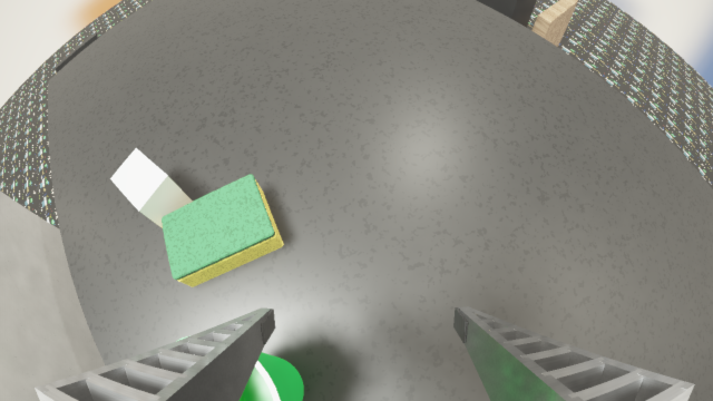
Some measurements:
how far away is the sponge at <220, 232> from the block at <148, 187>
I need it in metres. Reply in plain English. Measured in 3D, the distance from the block at <148, 187> to the sponge at <220, 232> is 0.080 m.
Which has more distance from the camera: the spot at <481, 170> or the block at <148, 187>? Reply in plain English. Between the block at <148, 187> and the spot at <481, 170>, the object deeper in the scene is the spot at <481, 170>.
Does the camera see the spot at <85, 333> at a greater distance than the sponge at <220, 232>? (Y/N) Y.
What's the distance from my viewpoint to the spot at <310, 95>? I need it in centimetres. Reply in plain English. The distance from the camera to the spot at <310, 95> is 35.6 cm.
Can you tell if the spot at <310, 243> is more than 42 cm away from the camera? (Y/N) N.
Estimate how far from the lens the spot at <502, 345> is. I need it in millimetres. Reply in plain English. Measured from the camera, the spot at <502, 345> is 73 mm away.
